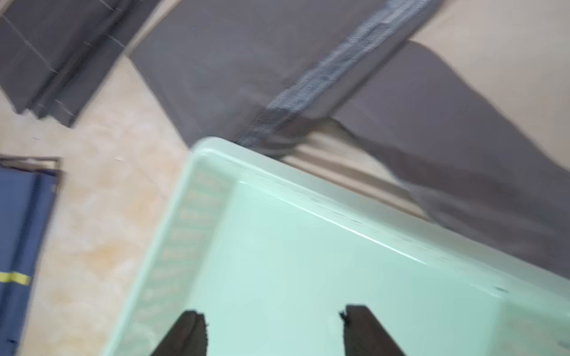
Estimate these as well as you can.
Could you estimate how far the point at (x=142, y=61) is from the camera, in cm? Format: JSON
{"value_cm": 33.1}
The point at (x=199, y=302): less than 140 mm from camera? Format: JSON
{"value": false}
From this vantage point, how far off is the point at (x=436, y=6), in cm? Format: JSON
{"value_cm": 28.1}
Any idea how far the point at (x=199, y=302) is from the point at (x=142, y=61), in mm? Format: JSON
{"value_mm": 252}
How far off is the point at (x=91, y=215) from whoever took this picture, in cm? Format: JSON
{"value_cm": 32.0}
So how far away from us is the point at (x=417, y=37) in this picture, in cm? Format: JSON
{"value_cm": 27.2}
